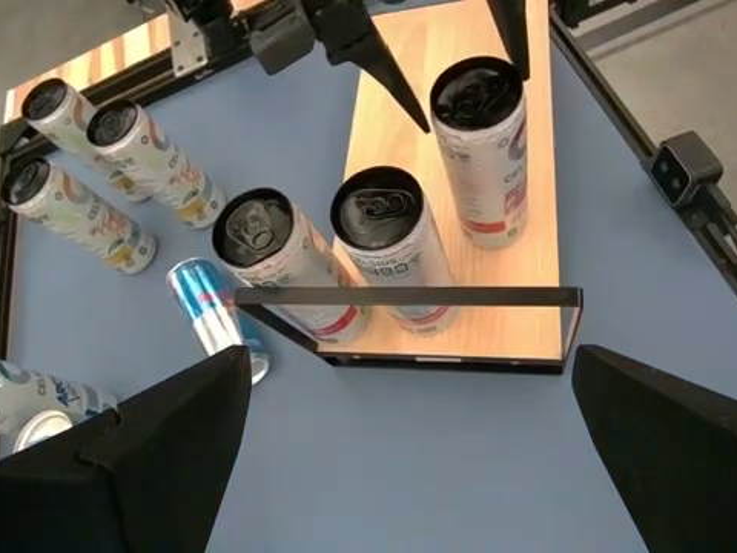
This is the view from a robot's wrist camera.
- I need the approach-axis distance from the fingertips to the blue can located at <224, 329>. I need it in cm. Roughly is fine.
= 31
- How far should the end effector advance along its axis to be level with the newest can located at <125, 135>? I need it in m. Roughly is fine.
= 0.36
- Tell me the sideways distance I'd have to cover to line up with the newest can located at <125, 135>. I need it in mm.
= 225 to the left
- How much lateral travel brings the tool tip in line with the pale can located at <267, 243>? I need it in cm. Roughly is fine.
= 7 to the left
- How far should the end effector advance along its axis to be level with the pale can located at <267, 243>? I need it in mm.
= 183
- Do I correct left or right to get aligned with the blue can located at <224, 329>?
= left
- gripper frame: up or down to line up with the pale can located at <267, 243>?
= down
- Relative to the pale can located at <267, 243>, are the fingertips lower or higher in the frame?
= lower
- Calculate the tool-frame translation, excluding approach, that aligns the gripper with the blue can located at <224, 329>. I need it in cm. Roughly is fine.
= 14 to the left / 14 down
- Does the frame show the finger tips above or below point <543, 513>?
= above
